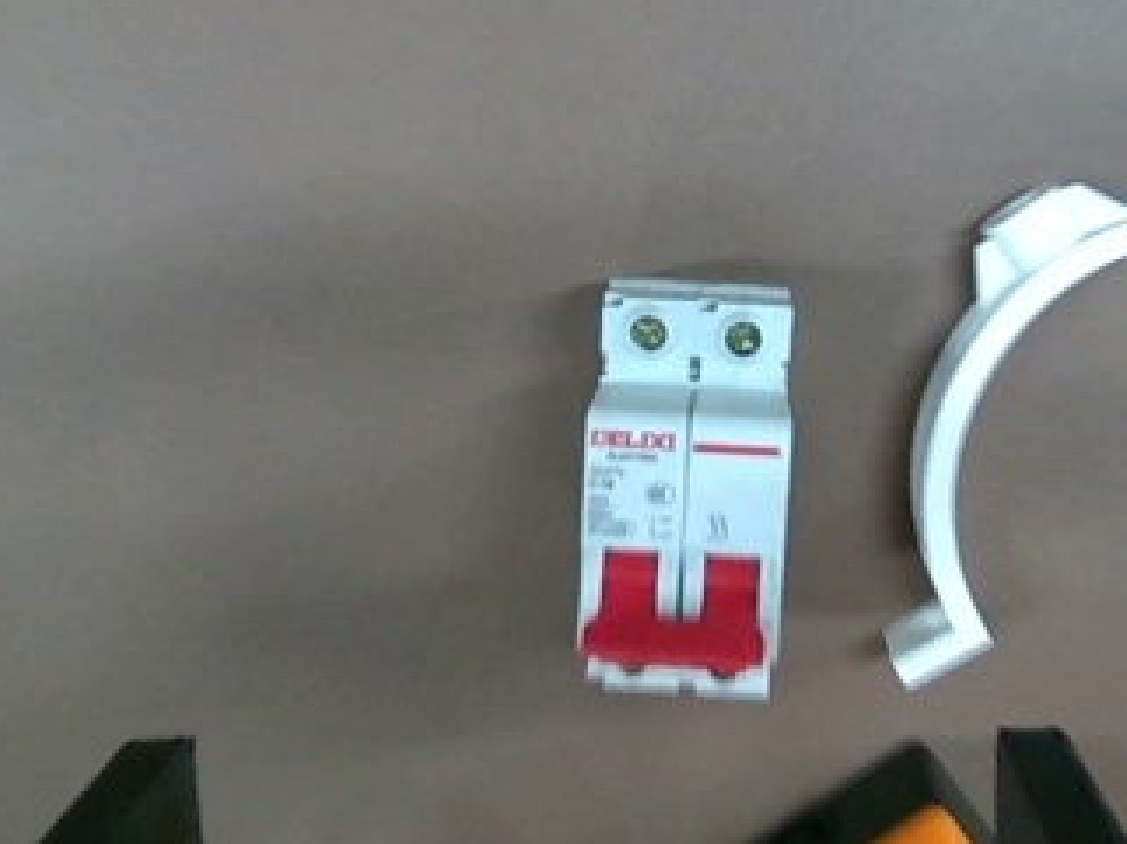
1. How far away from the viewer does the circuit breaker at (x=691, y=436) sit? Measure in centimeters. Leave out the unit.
23.3
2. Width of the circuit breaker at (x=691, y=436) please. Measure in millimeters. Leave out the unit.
34
